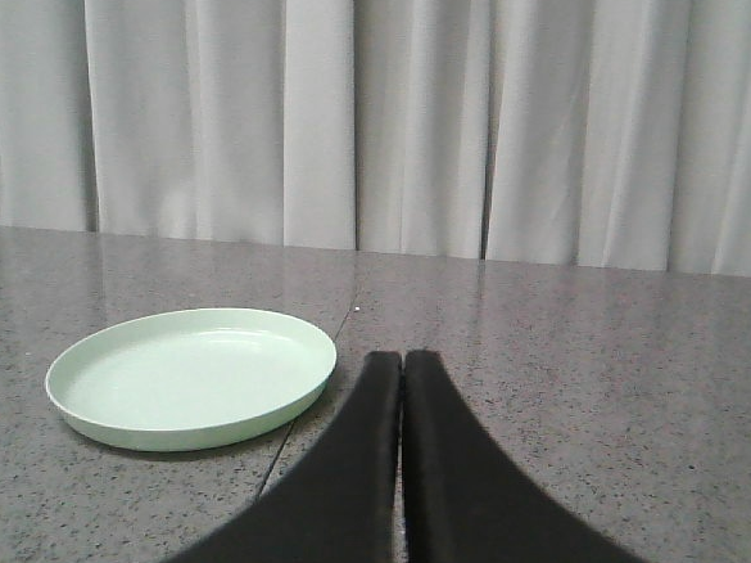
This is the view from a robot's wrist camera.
Q: Work out how far left or right the mint-green plate is from the claw.
A: left by 0.148 metres
Q: How far is the mint-green plate in front of your fingers, counting only the gripper's forward direction?
A: about 0.283 metres
